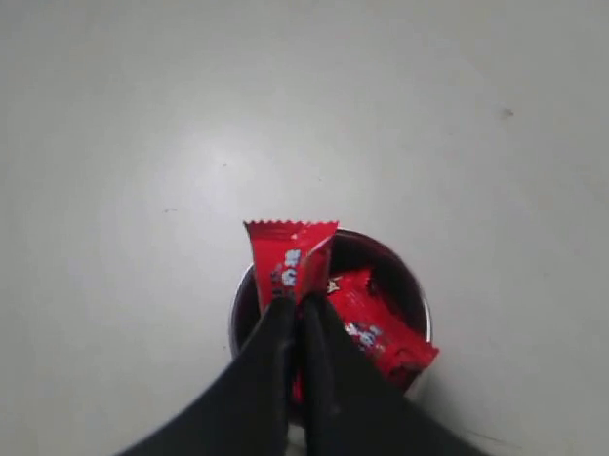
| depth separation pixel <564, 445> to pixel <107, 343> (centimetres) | 3.9 |
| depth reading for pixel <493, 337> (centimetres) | 22.9 |
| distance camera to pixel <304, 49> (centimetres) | 32.9 |
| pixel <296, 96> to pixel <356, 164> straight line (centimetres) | 6.7 |
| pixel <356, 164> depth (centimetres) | 28.1 |
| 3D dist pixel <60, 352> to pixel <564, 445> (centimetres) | 23.5 |
